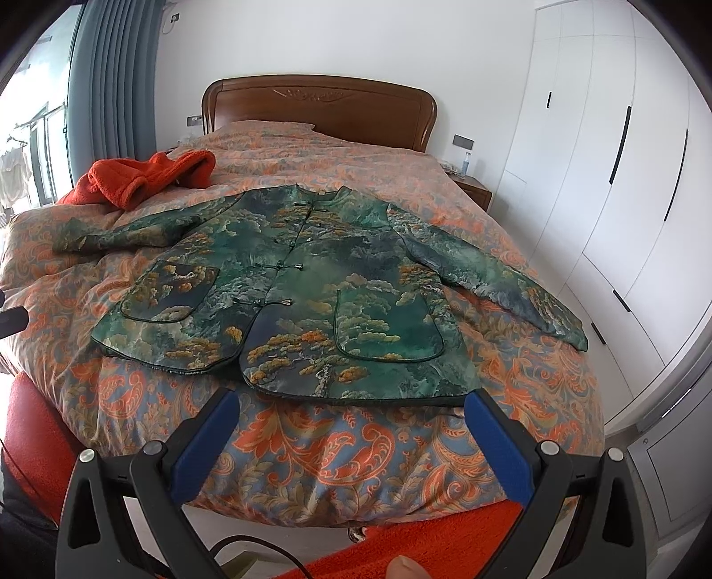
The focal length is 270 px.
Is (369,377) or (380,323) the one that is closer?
(369,377)

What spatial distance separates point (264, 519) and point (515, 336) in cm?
48.1

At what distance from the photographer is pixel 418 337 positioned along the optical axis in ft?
1.150

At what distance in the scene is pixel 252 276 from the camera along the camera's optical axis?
0.409 meters

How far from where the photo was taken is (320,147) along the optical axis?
1.438 meters

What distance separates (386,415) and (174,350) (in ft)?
0.859

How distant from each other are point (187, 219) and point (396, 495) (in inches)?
24.67

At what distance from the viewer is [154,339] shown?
286 millimetres

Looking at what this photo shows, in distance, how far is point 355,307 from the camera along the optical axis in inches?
15.21

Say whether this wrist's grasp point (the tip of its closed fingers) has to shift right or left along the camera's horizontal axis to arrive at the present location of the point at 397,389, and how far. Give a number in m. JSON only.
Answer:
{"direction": "right", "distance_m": 0.048}

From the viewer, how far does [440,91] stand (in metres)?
1.552

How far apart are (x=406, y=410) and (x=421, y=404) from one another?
0.090ft

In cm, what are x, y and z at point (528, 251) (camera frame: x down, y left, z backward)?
(-39.1, -126.7, -162.6)

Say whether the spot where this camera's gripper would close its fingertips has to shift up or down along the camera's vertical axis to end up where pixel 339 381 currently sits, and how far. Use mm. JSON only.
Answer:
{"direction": "down", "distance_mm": 44}

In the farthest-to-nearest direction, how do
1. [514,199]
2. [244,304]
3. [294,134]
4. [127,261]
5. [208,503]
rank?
[514,199] → [294,134] → [127,261] → [244,304] → [208,503]

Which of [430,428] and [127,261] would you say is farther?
[127,261]

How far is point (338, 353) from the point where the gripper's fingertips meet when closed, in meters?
0.191

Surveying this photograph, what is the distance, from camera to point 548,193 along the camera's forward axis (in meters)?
1.380

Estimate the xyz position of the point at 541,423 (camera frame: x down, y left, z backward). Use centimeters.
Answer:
(14.4, -23.5, -25.4)

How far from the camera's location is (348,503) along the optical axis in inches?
9.17

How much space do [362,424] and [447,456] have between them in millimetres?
101

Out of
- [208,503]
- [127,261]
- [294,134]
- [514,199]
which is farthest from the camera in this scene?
[514,199]

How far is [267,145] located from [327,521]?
1.718 metres

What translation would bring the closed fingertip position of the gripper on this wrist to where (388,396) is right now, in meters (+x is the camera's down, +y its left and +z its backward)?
(0.058, -0.038, -0.146)

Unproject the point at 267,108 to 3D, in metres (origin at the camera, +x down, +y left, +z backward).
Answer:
(-1.497, 0.633, -1.600)

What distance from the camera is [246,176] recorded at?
901 millimetres

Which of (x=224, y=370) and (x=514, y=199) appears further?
(x=514, y=199)
